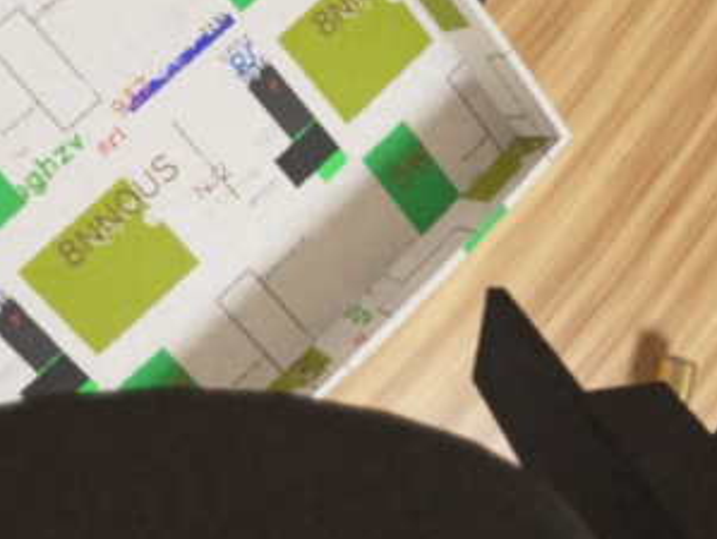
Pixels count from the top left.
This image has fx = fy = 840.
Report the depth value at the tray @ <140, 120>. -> About 9.5 inches.
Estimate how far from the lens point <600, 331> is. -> Maybe 13.0 inches.
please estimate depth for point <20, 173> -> 9.0 inches.
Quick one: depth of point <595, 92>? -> 12.2 inches or so.
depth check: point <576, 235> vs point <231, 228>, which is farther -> That would be point <576, 235>.
